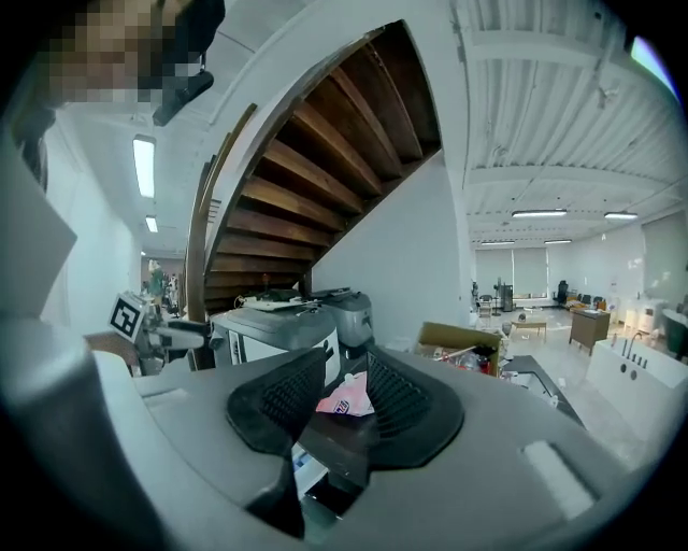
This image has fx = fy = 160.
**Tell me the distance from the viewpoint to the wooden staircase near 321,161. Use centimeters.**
104.0 cm

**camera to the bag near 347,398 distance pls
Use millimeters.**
352 mm

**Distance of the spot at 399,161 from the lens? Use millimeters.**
1345 mm

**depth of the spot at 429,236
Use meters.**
1.404 m

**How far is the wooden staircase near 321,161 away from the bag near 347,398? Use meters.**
1.315 m

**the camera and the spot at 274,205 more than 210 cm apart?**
Nope

